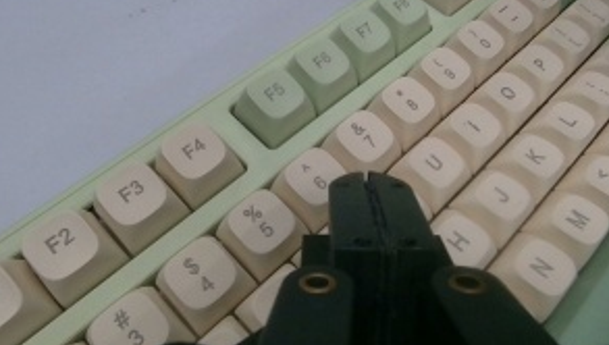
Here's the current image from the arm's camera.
Input: Give a pixel on the keyboard, and its distance along the optical axis in cm. Don't guess: give 'N/A' if it isn't shown.
Output: (504, 144), 13.7 centimetres
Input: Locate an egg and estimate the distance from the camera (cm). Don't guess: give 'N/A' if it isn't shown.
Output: N/A
